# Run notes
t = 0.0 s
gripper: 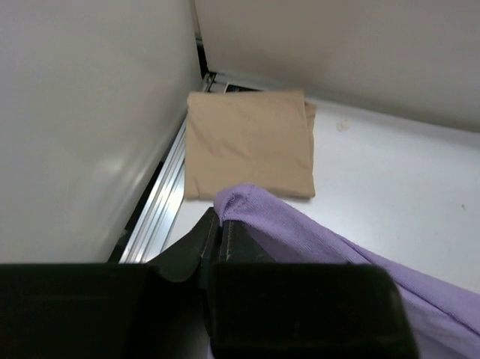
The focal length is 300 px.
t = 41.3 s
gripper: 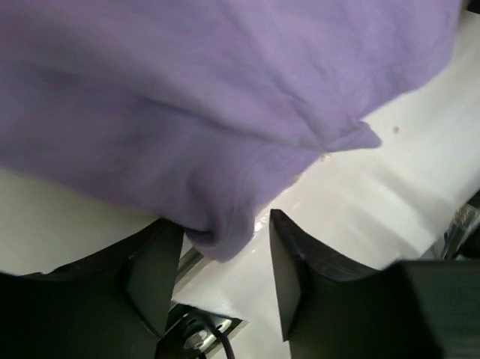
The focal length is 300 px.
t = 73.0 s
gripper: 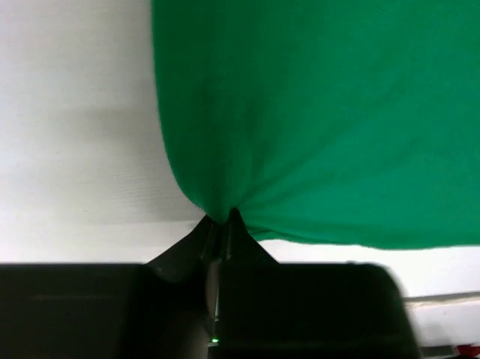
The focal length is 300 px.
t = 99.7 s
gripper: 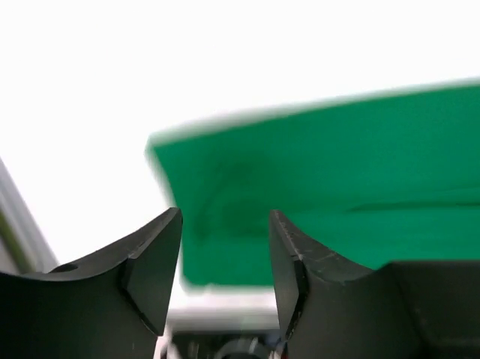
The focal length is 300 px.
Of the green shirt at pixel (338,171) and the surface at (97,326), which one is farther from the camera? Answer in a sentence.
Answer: Ranking the surface at (97,326) and the green shirt at pixel (338,171) by depth, the farther comes out as the green shirt at pixel (338,171).
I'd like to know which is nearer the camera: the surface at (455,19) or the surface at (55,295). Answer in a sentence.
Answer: Between the surface at (455,19) and the surface at (55,295), the one more in the foreground is the surface at (55,295).
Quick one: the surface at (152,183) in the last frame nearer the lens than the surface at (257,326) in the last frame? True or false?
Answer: true
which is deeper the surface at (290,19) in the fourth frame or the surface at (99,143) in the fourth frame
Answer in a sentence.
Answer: Of the surface at (290,19) in the fourth frame and the surface at (99,143) in the fourth frame, the more distant from the viewpoint is the surface at (99,143) in the fourth frame.
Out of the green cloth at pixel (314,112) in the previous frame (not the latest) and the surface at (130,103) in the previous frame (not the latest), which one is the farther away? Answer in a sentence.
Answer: Between the green cloth at pixel (314,112) in the previous frame (not the latest) and the surface at (130,103) in the previous frame (not the latest), the object deeper in the scene is the green cloth at pixel (314,112) in the previous frame (not the latest).
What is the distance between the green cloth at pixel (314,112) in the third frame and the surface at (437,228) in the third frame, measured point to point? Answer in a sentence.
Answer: Between the green cloth at pixel (314,112) in the third frame and the surface at (437,228) in the third frame, the distance is 6 in.
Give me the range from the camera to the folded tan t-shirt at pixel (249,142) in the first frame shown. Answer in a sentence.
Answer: Seen from the camera, the folded tan t-shirt at pixel (249,142) in the first frame shown lies at a depth of 23 in.
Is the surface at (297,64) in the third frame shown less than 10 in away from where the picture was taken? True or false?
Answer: true
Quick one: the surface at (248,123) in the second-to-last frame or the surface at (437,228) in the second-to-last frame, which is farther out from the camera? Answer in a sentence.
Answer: Between the surface at (437,228) in the second-to-last frame and the surface at (248,123) in the second-to-last frame, the more distant from the lens is the surface at (437,228) in the second-to-last frame.
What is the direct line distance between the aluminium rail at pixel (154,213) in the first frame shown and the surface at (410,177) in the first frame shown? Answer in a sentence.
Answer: distance from the aluminium rail at pixel (154,213) in the first frame shown to the surface at (410,177) in the first frame shown is roughly 20 in
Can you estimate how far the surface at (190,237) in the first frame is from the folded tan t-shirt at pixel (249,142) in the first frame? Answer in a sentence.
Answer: A straight line from the folded tan t-shirt at pixel (249,142) in the first frame to the surface at (190,237) in the first frame would be 19 in long.
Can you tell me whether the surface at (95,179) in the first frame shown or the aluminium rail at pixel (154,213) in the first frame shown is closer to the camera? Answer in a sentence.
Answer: Of the two, the surface at (95,179) in the first frame shown and the aluminium rail at pixel (154,213) in the first frame shown, the one nearest the camera is the surface at (95,179) in the first frame shown.
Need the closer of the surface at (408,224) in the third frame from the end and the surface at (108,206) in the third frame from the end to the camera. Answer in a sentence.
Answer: Between the surface at (108,206) in the third frame from the end and the surface at (408,224) in the third frame from the end, the nearer to the camera turns out to be the surface at (108,206) in the third frame from the end.
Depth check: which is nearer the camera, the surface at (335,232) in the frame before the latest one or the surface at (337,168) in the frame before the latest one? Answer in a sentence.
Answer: Measured from the camera, the closer of the surface at (335,232) in the frame before the latest one and the surface at (337,168) in the frame before the latest one is the surface at (337,168) in the frame before the latest one.
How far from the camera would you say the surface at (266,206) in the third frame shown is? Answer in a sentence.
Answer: Seen from the camera, the surface at (266,206) in the third frame shown lies at a depth of 7 in.
